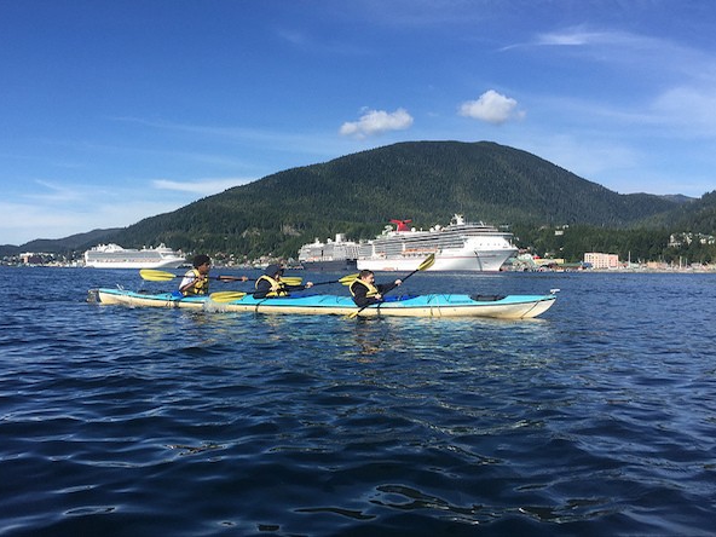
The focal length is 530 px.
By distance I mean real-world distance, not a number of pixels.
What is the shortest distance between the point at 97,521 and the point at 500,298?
16.3 m

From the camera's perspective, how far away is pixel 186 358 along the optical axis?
11.7m

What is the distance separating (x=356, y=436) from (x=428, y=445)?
90 centimetres

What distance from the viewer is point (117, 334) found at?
15.8 metres

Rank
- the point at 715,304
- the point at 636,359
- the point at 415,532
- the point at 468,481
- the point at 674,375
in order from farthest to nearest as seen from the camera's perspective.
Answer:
the point at 715,304 > the point at 636,359 > the point at 674,375 > the point at 468,481 > the point at 415,532

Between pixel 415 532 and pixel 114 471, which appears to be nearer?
pixel 415 532

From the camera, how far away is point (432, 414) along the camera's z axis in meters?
7.40

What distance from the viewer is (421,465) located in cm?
550

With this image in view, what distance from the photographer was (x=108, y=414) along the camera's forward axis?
23.8 feet

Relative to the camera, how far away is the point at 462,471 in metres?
5.34

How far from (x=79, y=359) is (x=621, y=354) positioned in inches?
492

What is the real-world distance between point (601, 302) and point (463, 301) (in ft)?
55.3

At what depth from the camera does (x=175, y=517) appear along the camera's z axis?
432 centimetres

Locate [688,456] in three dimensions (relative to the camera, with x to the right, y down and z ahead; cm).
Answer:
(355, 202, 567)

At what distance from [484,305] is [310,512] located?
1505cm

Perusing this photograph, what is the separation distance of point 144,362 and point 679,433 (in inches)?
384

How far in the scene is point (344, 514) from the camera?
4.40 metres

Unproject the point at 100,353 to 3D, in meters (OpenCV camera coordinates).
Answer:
(-6.04, 2.01, 12.37)

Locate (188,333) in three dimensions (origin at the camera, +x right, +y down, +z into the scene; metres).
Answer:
(-5.10, 1.94, 15.78)

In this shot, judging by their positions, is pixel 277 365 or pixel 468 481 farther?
pixel 277 365

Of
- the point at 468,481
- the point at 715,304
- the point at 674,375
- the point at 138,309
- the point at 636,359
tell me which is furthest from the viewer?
the point at 715,304

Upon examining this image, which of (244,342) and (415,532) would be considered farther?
(244,342)

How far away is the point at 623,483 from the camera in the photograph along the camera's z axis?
4990mm
